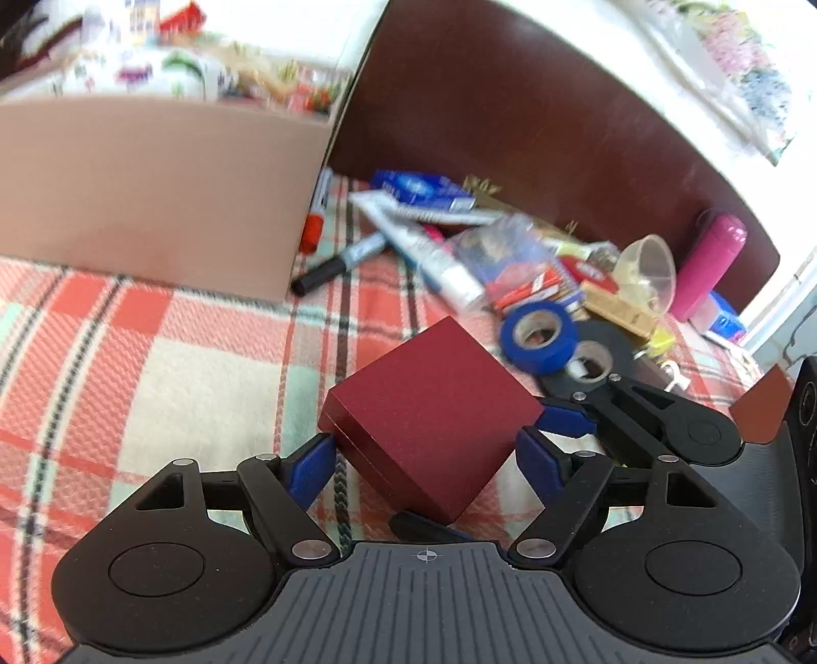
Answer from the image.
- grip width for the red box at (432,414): 2.7 inches
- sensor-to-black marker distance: 10.2 inches
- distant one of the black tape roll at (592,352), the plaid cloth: the black tape roll
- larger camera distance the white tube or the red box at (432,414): the white tube
